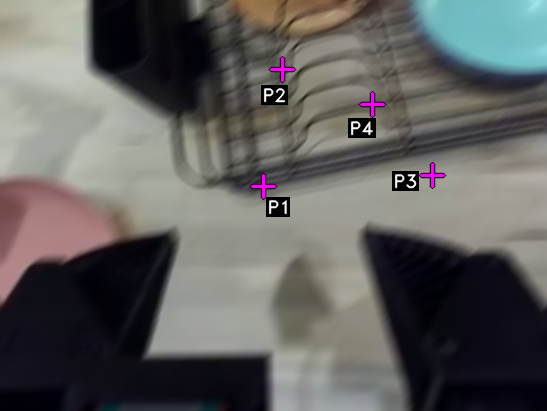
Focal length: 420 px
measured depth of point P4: 41.3 cm
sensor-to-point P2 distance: 44.0 cm
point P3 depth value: 38.8 cm
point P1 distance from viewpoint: 42.0 cm
